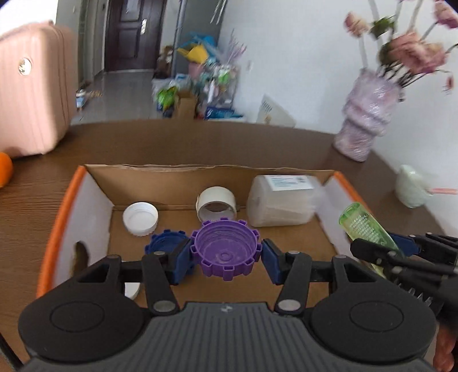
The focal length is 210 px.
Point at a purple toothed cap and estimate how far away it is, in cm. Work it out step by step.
Pixel: (225, 248)
Edges: (192, 243), (259, 255)
Span in the image = √((259 − 192)² + (255 − 243)²) = 68 px
True span ≈ 4.4 cm
Depth = focal length × true span / span in the image = 210 × 4.4 / 68 = 13.6 cm
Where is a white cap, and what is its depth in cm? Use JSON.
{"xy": [140, 218], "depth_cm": 21.7}
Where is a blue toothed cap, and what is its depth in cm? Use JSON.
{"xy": [165, 241], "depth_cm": 19.8}
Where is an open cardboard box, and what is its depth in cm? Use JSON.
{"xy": [177, 174], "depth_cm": 22.1}
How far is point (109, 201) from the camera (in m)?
0.22
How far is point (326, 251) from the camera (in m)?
0.25
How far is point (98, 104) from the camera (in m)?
2.17
